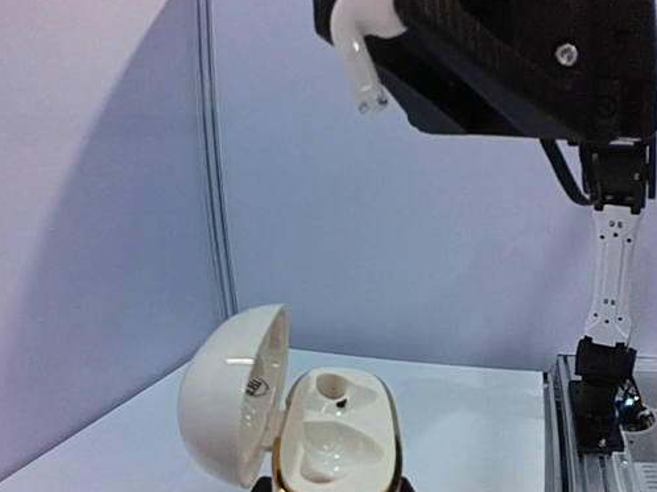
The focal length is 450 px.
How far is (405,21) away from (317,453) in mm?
83

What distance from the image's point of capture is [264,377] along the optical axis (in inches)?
3.38

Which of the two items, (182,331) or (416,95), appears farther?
(182,331)

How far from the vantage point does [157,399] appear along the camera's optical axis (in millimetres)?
749

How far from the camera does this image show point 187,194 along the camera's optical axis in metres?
0.928

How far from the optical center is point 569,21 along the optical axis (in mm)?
103

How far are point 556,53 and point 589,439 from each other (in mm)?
595

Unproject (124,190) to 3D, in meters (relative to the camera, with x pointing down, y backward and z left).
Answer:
(-0.103, -0.758, 0.371)

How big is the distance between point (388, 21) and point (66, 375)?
2.454ft

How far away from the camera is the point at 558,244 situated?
743 millimetres

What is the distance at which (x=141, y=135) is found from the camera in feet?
2.598

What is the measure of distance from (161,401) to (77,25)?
2.218 ft

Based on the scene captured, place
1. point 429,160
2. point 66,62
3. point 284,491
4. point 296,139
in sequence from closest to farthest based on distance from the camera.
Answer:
point 284,491 → point 66,62 → point 429,160 → point 296,139

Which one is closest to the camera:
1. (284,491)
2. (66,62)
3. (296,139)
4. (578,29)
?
(284,491)

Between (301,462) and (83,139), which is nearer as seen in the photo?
(301,462)

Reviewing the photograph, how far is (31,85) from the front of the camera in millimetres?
554

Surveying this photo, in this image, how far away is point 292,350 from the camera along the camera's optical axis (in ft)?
3.157

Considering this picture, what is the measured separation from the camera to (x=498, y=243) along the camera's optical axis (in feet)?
2.584

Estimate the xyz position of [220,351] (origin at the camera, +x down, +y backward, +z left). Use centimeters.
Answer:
(2.0, -8.3, 2.1)

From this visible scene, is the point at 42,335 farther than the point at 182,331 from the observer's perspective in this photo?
No

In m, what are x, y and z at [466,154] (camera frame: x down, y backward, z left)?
(-0.166, -0.779, -0.249)

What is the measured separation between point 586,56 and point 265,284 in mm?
938

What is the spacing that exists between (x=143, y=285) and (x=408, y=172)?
547 millimetres
